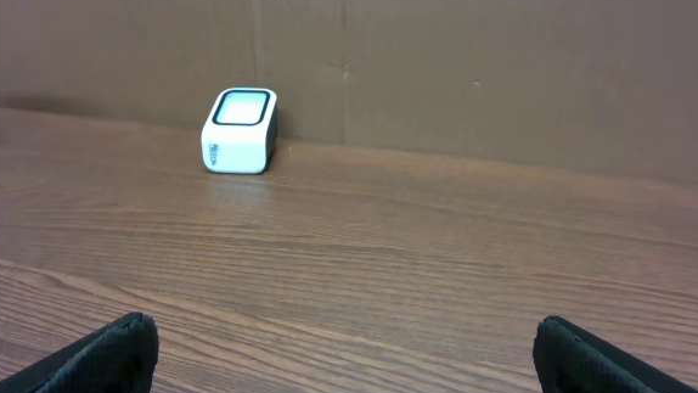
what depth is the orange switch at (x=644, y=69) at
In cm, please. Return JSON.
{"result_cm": null}

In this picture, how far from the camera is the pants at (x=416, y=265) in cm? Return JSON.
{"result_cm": null}

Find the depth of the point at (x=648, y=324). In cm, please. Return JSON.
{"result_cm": 32.7}

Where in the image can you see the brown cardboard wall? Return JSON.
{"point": [510, 57]}

